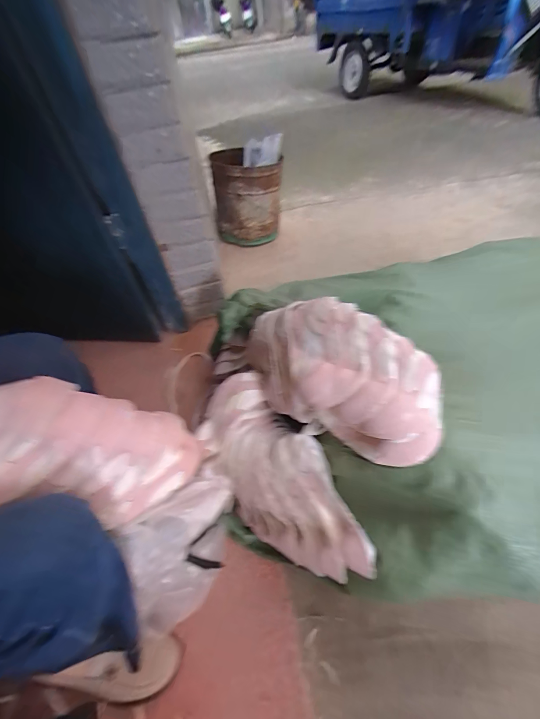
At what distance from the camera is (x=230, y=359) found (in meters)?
0.775

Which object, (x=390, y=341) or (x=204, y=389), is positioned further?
(x=204, y=389)

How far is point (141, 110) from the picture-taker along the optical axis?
62.1cm

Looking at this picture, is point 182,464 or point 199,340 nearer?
point 182,464

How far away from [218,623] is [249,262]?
1.192m

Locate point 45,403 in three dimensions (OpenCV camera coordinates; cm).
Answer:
(-22.0, 4.4, 31.5)

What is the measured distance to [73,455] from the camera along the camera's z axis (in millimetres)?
329

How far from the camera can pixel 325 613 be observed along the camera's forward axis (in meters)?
0.555

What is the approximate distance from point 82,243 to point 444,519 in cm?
96.8

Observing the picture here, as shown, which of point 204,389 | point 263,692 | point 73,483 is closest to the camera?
point 73,483

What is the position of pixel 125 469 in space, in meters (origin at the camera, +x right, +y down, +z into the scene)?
(-0.164, 0.125, 0.365)

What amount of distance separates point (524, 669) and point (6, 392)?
0.818m

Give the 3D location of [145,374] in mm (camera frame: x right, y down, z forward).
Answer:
(-371, 45, 960)

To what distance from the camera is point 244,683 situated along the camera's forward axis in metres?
0.503

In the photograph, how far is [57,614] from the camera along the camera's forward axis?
0.261 metres

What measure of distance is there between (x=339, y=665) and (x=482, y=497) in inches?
14.54

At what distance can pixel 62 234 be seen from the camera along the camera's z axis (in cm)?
83.9

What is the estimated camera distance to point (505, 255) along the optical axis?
685 mm

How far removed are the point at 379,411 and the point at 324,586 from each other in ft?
1.234

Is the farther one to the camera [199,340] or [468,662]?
[199,340]

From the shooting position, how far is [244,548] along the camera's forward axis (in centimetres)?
61.4

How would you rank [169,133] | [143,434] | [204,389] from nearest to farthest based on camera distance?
[143,434] → [169,133] → [204,389]

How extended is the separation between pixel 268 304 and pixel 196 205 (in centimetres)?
32.9
